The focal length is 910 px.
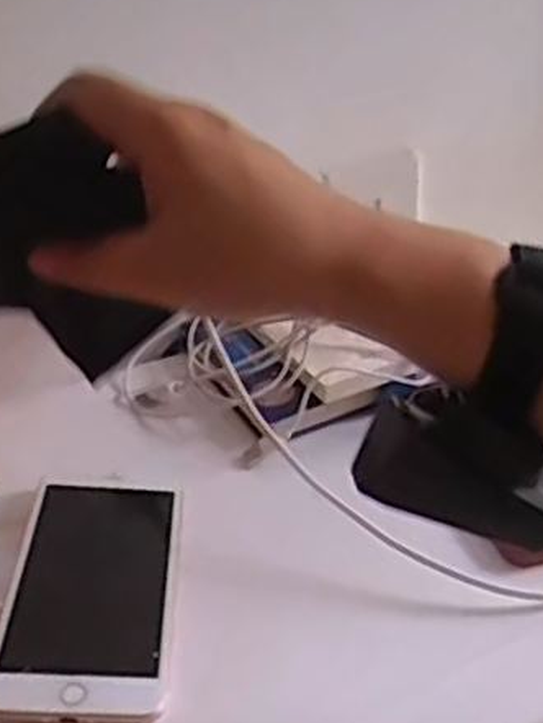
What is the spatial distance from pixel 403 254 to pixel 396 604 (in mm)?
225

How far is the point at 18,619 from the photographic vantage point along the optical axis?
0.432m

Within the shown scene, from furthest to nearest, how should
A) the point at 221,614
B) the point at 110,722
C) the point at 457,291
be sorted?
the point at 221,614
the point at 110,722
the point at 457,291

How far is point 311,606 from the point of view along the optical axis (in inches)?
18.02

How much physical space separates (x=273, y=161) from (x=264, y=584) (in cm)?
24.0

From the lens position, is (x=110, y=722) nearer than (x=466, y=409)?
No

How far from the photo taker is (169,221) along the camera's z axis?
30.3 cm

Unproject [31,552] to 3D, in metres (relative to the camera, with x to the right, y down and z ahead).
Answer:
(-0.117, 0.092, 0.470)

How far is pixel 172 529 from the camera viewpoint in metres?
0.500

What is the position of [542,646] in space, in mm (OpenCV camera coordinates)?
(121, 126, 422)

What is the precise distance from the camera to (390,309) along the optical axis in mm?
294

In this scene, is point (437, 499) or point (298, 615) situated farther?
point (298, 615)

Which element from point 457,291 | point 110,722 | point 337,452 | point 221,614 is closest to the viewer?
point 457,291

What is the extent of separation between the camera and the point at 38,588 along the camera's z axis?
447 mm

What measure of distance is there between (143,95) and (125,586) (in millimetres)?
253

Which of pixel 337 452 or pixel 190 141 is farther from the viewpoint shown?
pixel 337 452

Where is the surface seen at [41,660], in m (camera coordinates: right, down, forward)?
(-0.098, 0.127, 0.416)

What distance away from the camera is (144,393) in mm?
600

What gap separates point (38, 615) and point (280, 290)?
22.2 centimetres

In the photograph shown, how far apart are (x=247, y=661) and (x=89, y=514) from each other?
0.392 ft

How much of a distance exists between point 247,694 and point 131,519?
11.9 cm

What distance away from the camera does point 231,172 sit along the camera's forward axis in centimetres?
29.4

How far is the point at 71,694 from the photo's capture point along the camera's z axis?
404 mm
